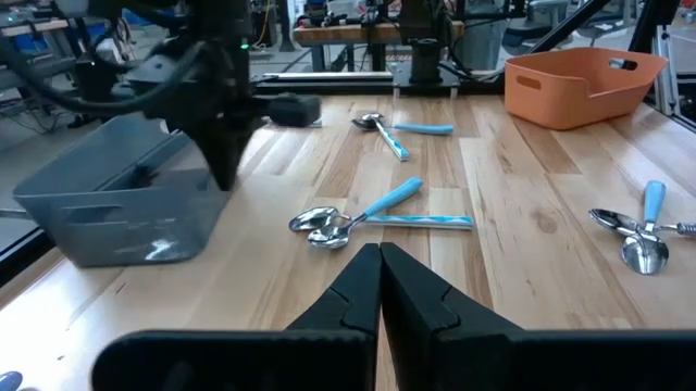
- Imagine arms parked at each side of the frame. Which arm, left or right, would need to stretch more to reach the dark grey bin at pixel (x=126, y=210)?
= right
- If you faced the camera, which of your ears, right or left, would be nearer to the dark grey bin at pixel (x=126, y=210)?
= right
